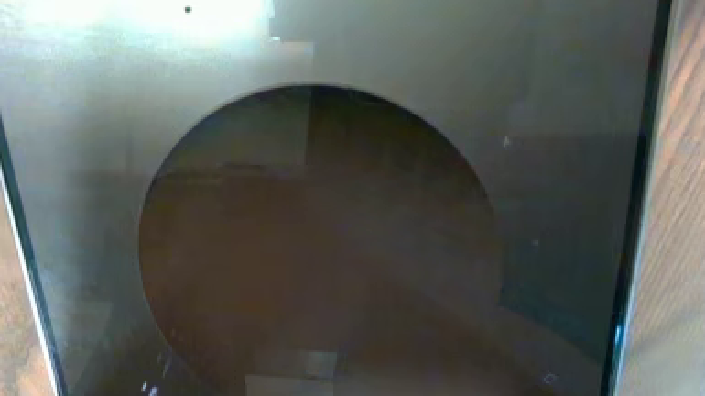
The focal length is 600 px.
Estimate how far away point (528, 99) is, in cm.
6.9
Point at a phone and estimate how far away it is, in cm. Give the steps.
Pixel: (321, 120)
Endpoints: (24, 260), (634, 260)
Size in the image = 634 - 24 = 610 px
Physical size ≈ 7.9 cm
Distance = focal length · physical size / size in the image = 600 · 7.9 / 610 = 7.8 cm
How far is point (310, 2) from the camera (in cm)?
6.7
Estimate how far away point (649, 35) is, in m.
0.067
